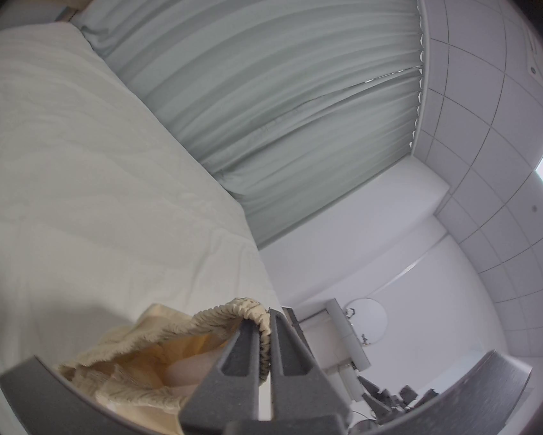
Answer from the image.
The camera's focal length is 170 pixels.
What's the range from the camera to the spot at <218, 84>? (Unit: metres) 0.84 m
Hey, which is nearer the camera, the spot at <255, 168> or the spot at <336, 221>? The spot at <255, 168>
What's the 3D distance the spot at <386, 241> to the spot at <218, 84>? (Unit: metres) 2.22 m
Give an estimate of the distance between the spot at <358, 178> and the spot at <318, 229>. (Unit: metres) 0.84 m
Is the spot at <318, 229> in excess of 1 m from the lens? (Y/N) Y
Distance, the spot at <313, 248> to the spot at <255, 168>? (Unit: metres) 1.19 m
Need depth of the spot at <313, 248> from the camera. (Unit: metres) 2.00 m
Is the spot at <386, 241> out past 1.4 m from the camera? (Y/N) Y
